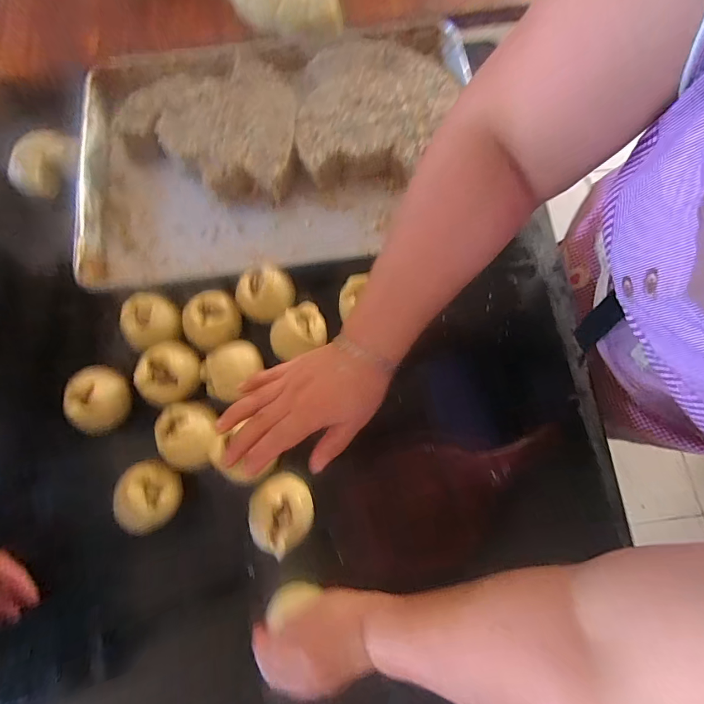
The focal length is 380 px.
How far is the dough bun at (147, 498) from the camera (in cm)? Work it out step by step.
Endpoints: (146, 460), (146, 535)
Physical size ≈ 8.8 cm
Size in pixels = 535 - 460 = 75 px
Distance = focal length * physical size / size in pixels = 380 * 8.8 / 75 = 44.6 cm
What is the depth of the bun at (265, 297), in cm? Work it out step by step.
Endpoints: (235, 294), (296, 294)
Physical size ≈ 8.2 cm
Size in pixels = 296 - 235 = 61 px
Distance = focal length * physical size / size in pixels = 380 * 8.2 / 61 = 51.1 cm
